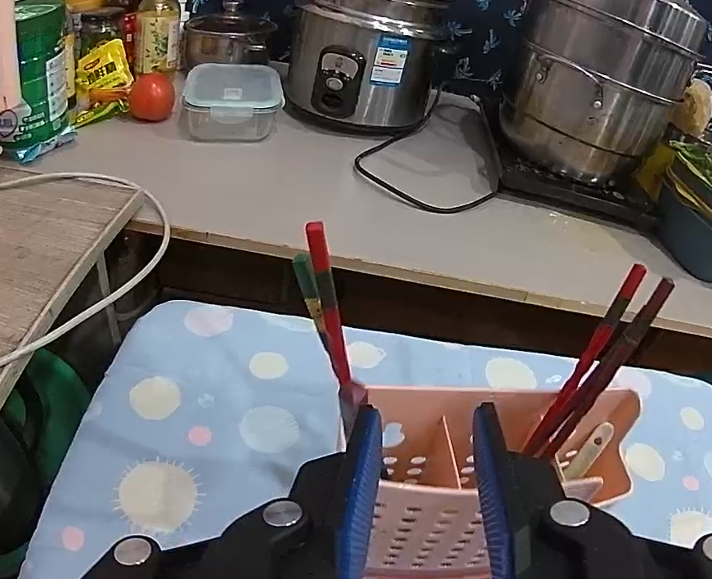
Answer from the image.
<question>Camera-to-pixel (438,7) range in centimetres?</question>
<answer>68.2 centimeters</answer>
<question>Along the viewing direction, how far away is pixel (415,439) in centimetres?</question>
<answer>29.2 centimeters</answer>
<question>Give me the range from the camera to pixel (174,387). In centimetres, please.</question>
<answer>41.6 centimeters</answer>
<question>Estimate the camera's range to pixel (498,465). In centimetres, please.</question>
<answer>9.3 centimeters</answer>
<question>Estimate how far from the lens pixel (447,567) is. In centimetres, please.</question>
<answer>29.8 centimeters</answer>
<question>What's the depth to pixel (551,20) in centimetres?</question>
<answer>58.9 centimeters</answer>
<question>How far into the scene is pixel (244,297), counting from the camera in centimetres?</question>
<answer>69.4 centimeters</answer>
